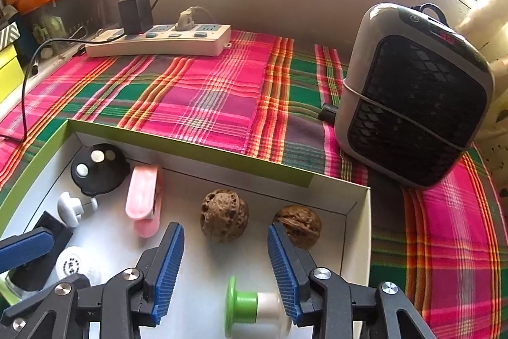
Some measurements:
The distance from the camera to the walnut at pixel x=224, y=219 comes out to 12.4 cm.
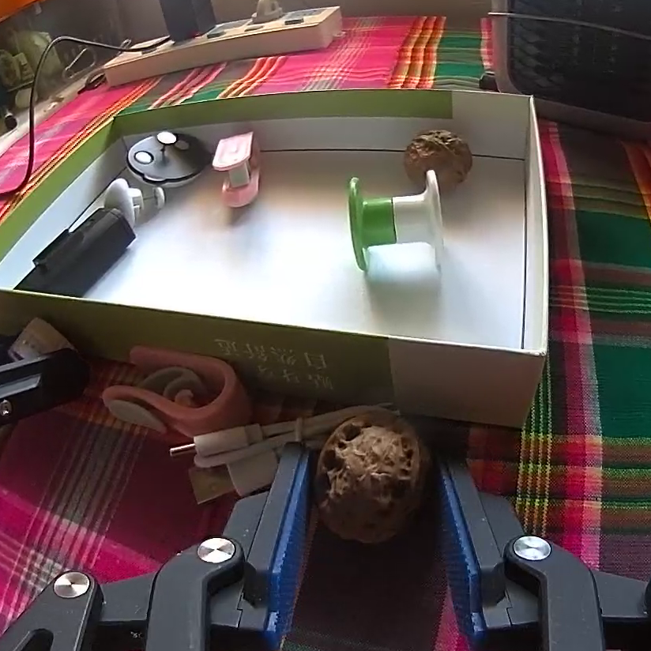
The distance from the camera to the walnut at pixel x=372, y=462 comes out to 10.3 cm.
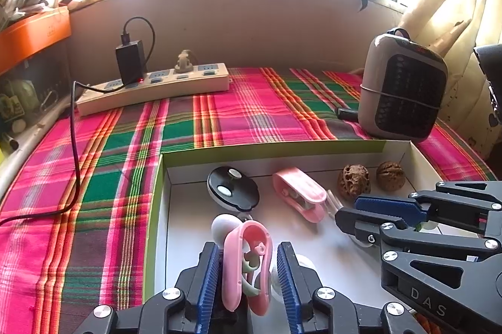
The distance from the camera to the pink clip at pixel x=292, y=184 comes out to 16.2 cm.
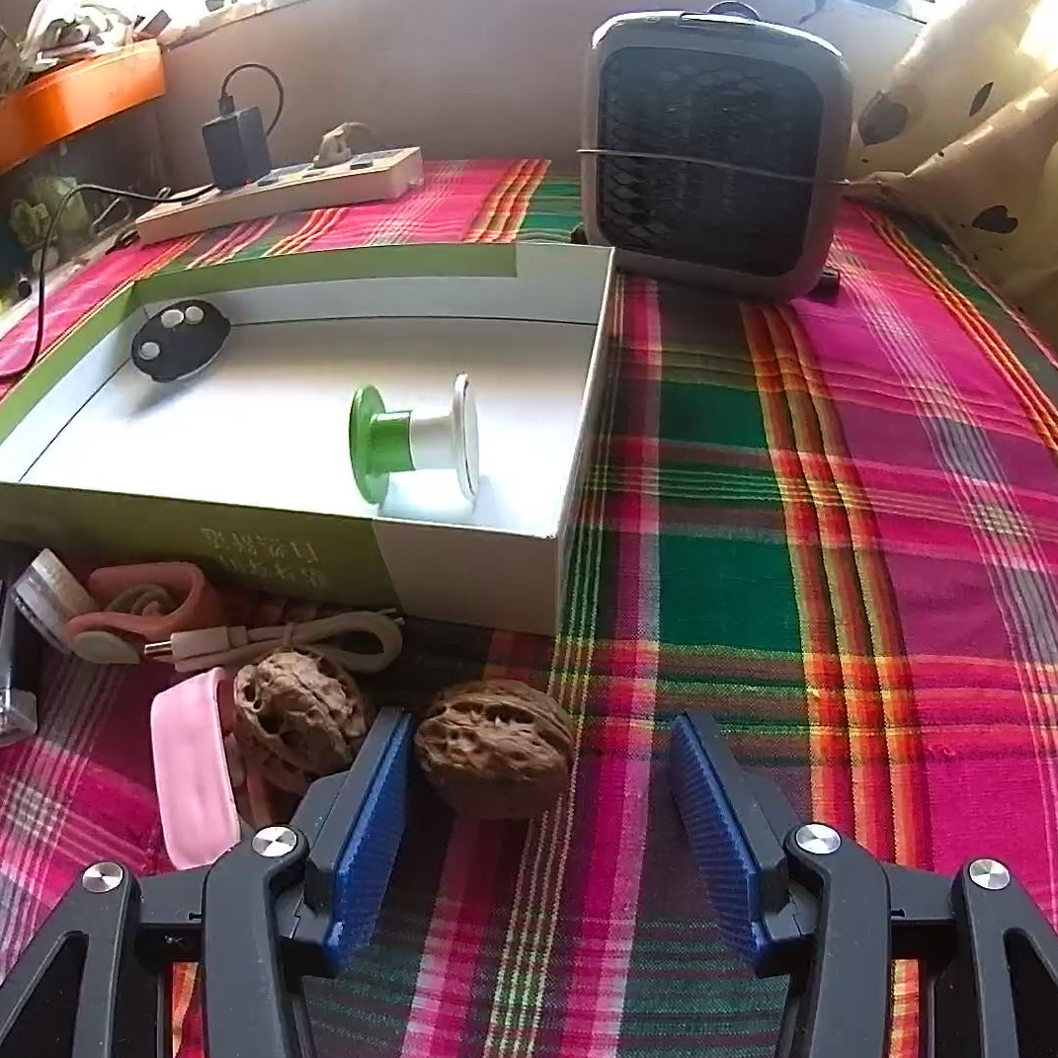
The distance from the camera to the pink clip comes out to 10.5 cm.
